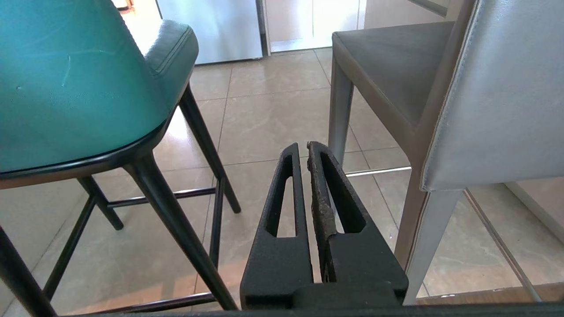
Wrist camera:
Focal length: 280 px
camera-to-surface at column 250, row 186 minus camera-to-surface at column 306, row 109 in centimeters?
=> -40.9 cm
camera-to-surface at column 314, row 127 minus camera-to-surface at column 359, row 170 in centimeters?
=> 23.9 cm
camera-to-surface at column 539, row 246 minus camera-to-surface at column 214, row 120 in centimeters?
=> -66.1 cm
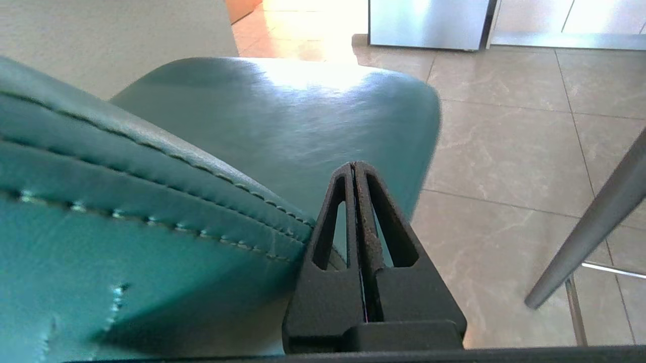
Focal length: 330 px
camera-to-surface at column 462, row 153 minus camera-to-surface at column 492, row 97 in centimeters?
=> -26.6 cm
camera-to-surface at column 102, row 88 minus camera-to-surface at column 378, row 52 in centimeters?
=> -128.7 cm
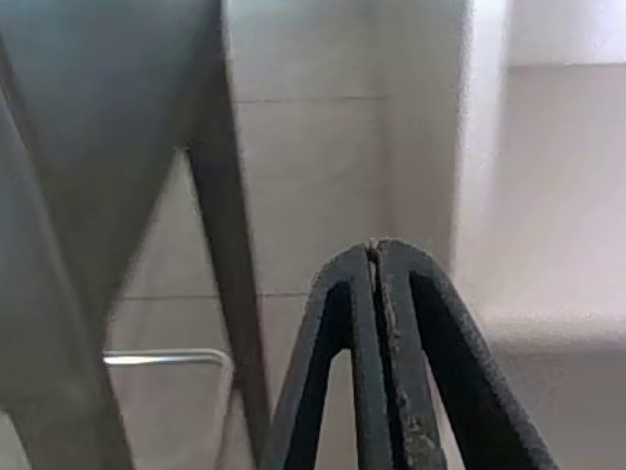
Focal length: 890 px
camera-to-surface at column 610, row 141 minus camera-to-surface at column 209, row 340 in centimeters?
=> -54.7 cm
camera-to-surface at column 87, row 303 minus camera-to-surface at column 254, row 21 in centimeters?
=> -168.3 cm
